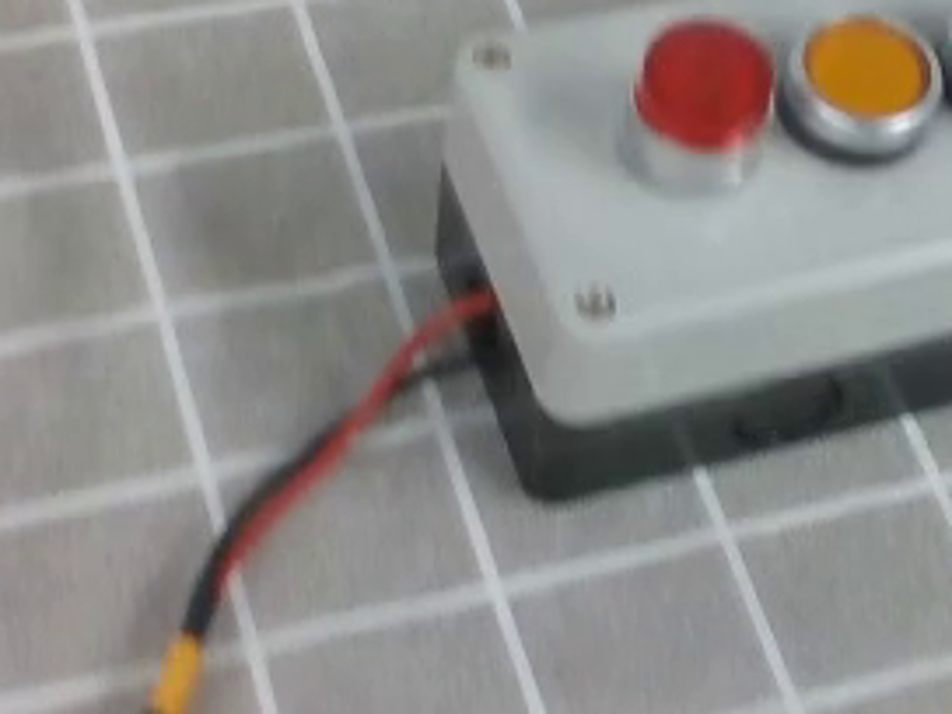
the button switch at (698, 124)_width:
2.4 centimetres.
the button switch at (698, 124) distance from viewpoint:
37.0 centimetres.
